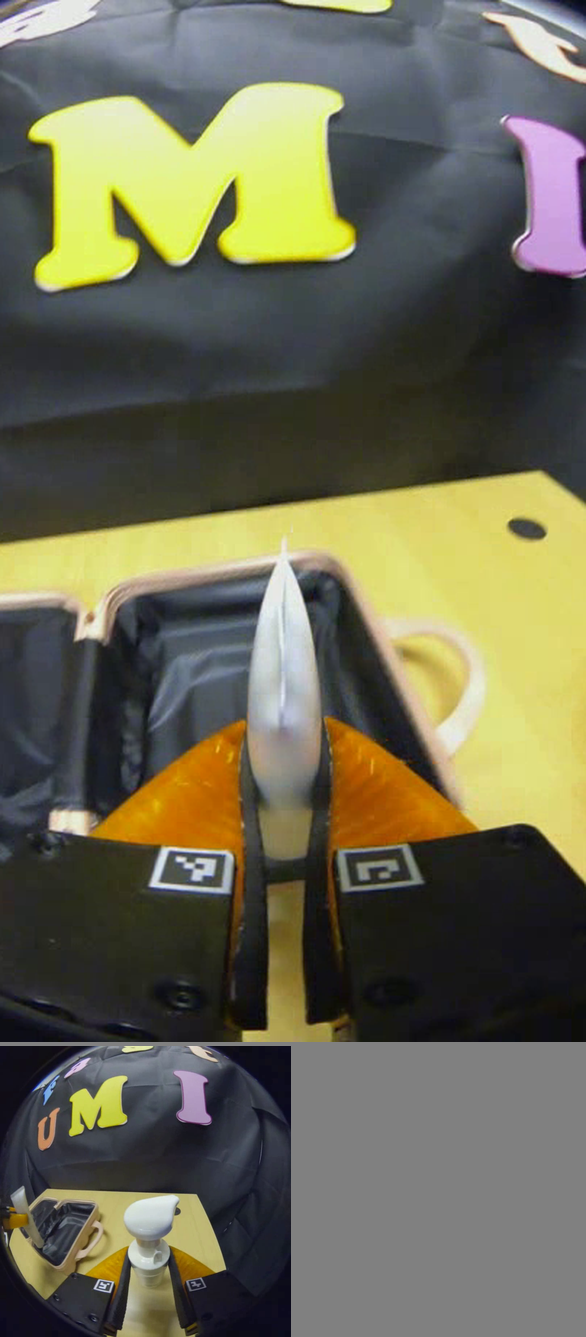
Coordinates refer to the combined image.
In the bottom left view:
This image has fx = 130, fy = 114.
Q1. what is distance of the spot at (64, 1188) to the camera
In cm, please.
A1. 80.0 cm

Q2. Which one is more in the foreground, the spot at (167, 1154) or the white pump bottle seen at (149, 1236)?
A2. The white pump bottle seen at (149, 1236)

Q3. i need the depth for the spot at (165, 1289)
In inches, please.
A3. 9.6 in

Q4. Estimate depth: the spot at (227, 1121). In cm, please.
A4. 49.1 cm

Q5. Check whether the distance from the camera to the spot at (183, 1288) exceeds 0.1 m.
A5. No

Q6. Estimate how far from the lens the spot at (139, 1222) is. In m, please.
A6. 0.085 m

